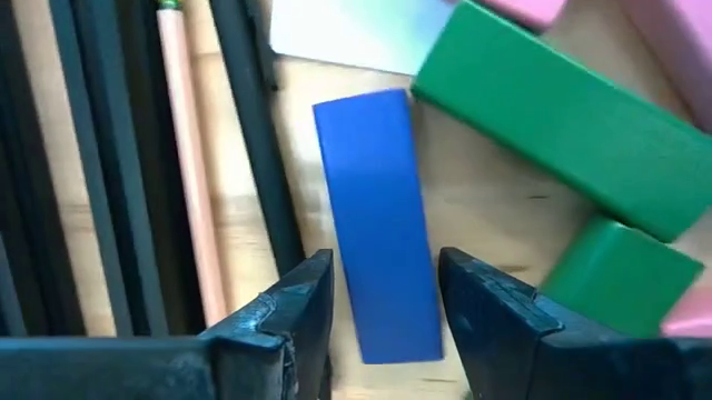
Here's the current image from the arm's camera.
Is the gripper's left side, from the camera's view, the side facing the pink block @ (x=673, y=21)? no
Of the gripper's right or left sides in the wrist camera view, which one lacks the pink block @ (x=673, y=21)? left
